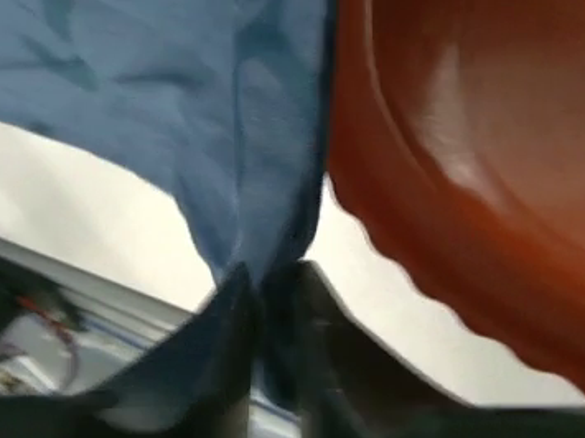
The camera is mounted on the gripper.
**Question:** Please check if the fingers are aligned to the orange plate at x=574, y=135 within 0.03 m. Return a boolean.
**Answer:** False

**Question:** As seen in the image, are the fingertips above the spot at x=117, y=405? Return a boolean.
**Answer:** True.

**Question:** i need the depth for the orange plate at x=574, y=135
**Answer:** 0.137 m.

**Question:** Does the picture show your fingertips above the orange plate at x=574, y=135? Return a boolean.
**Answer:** False.

